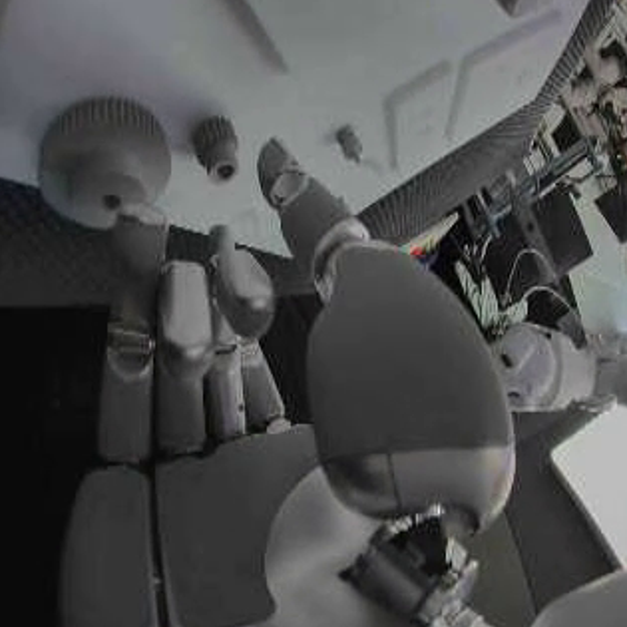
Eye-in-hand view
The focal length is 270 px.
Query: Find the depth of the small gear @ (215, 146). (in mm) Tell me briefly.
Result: Estimated at 106 millimetres.
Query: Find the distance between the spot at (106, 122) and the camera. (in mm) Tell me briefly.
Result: Approximately 68 millimetres.
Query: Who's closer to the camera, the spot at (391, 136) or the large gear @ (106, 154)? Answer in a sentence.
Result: The nearer one is the large gear @ (106, 154).
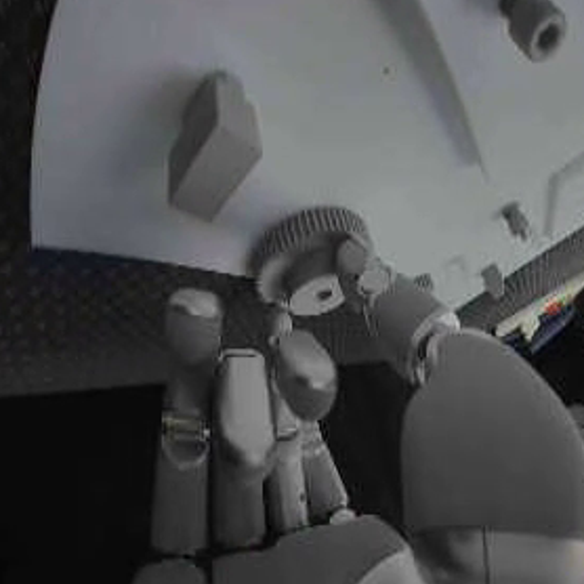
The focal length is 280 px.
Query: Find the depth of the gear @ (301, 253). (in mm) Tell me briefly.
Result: Estimated at 124 millimetres.
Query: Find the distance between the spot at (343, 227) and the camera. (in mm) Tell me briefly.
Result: Approximately 118 millimetres.
